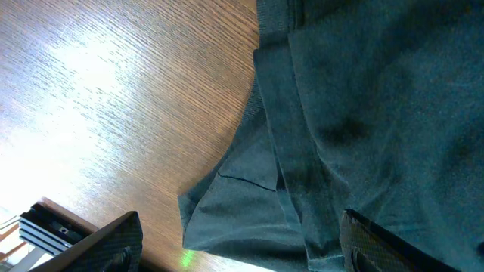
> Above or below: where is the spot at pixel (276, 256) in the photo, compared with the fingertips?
below
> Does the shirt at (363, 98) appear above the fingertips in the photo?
yes
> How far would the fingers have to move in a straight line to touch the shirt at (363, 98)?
around 0.101 m
